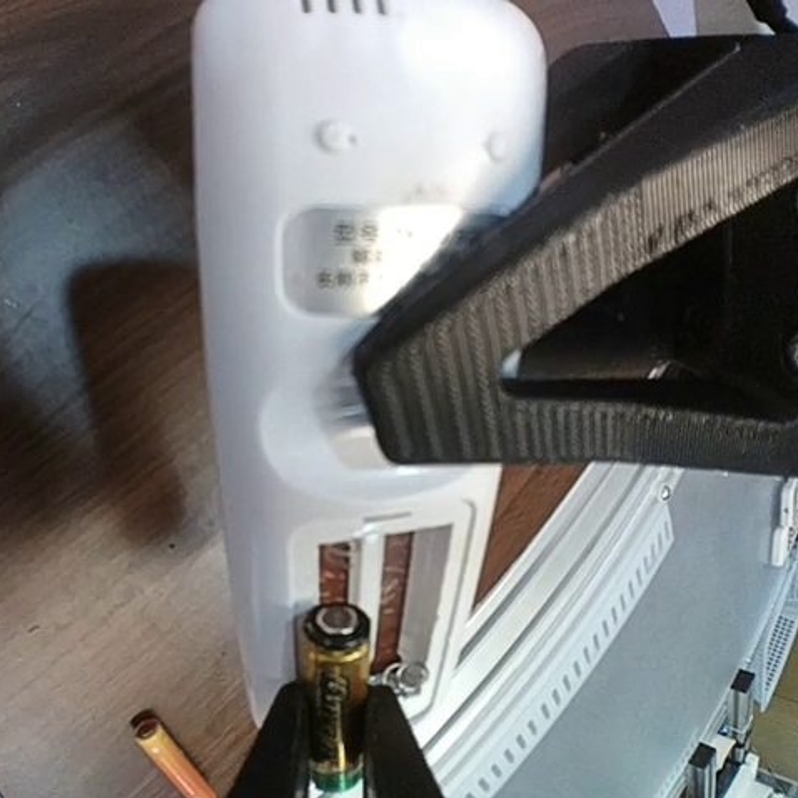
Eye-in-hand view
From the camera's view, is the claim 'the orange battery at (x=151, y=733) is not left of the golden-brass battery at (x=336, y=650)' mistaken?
yes
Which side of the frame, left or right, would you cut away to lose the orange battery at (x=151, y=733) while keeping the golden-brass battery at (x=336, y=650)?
left
